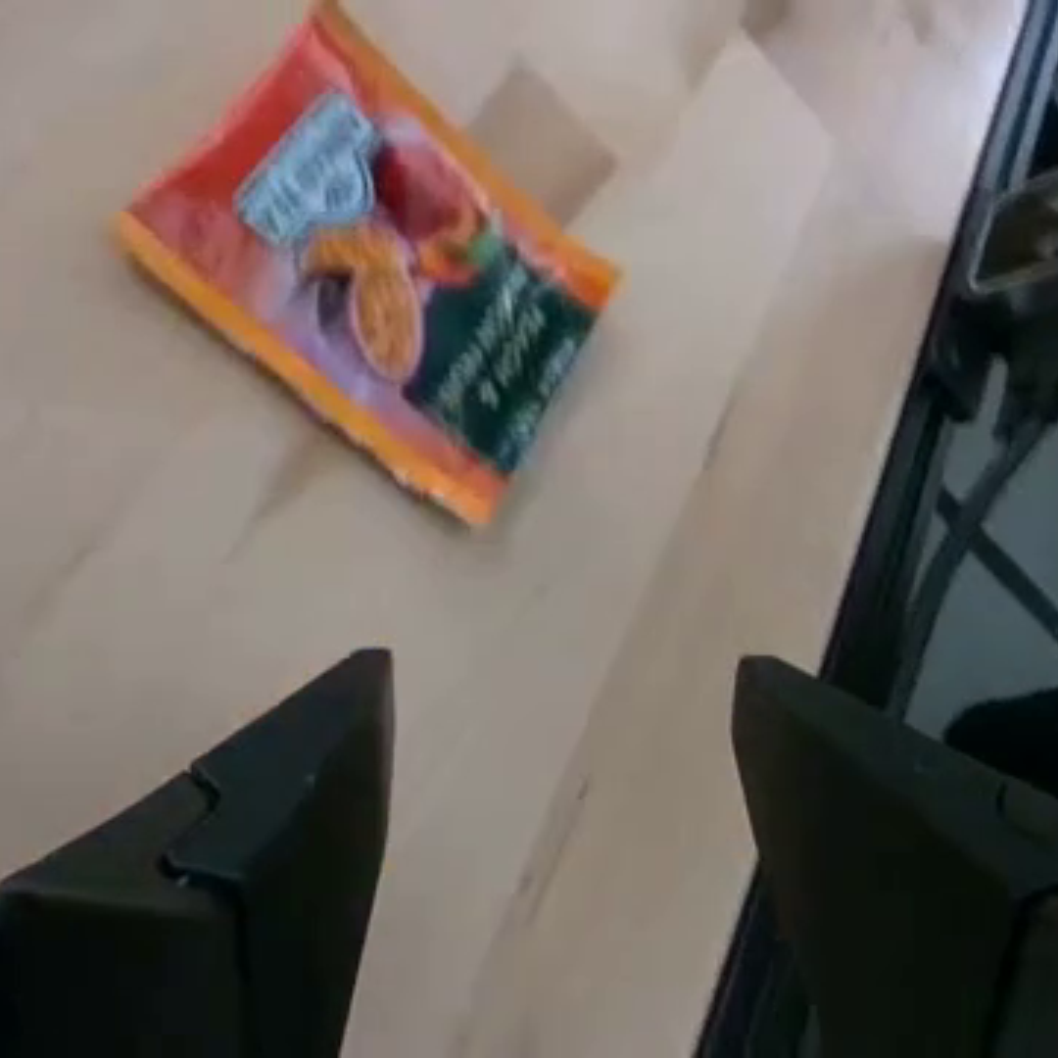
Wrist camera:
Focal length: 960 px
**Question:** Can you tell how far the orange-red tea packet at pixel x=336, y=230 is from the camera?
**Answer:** It's roughly 16.0 centimetres from the lens.

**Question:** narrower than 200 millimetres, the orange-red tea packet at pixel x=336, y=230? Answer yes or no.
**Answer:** yes

